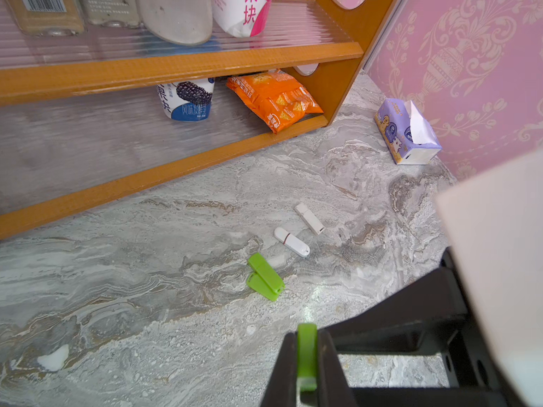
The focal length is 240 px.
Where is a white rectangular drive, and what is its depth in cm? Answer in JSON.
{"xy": [309, 218], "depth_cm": 37.6}
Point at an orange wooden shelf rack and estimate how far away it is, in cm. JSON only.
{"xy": [155, 69], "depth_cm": 20.6}
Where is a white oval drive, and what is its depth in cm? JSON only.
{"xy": [291, 241], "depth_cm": 34.5}
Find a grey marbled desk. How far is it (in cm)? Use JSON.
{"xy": [118, 311], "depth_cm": 24.8}
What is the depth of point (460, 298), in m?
0.095
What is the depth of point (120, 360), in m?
0.231
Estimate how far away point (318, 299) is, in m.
0.328
